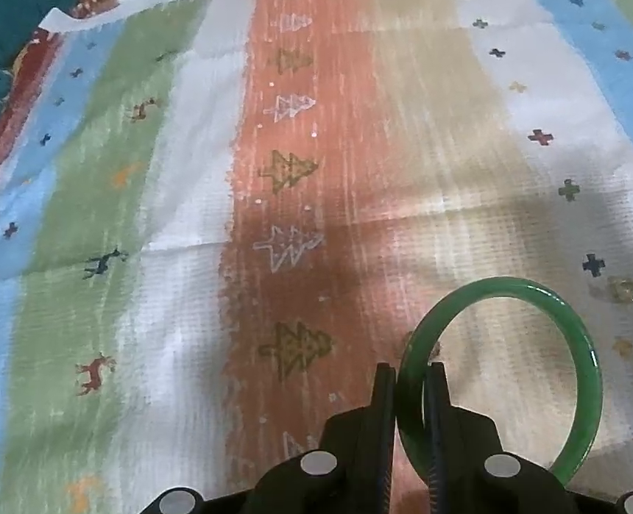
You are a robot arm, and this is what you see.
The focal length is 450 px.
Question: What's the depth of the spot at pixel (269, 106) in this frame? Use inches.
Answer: 14.0 inches

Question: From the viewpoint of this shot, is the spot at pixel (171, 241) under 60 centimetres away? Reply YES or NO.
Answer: YES

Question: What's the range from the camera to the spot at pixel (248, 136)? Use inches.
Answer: 13.4 inches

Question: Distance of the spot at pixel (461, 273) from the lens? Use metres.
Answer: 0.257 metres

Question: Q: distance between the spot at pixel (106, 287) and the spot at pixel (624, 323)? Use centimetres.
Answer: 33.7 centimetres

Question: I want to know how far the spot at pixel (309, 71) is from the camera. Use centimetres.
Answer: 37.3 centimetres

